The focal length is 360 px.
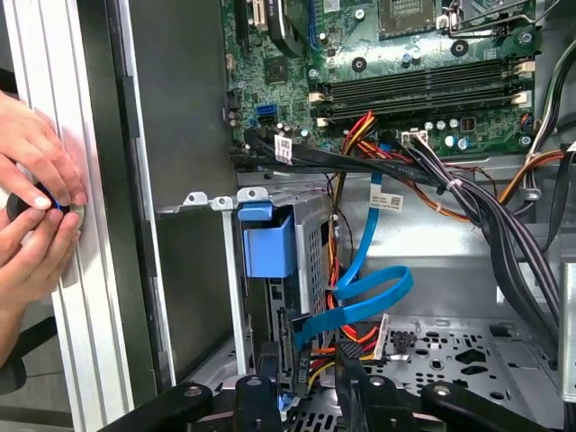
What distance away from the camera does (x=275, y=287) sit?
0.193 meters

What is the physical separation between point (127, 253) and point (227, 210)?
0.196ft

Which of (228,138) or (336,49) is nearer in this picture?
(336,49)

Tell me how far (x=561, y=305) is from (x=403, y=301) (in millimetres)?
180

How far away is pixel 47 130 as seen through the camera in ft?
1.324

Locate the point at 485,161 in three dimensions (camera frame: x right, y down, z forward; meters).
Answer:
(0.156, -0.046, 0.276)

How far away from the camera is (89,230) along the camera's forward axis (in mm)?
428

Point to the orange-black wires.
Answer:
[335, 269]

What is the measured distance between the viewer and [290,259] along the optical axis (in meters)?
0.191

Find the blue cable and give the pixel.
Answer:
[398,288]

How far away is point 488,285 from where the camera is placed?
11.81 inches

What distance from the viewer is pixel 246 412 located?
9.2 centimetres

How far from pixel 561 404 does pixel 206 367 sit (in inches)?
8.51

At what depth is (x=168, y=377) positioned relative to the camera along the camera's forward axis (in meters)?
0.207

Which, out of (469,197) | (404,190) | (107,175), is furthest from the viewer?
(404,190)

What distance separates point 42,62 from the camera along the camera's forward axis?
0.413 metres

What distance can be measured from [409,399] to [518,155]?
23.6cm

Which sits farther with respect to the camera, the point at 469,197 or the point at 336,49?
the point at 336,49

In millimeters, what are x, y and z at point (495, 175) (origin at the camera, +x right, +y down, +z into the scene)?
(163, -35, 275)
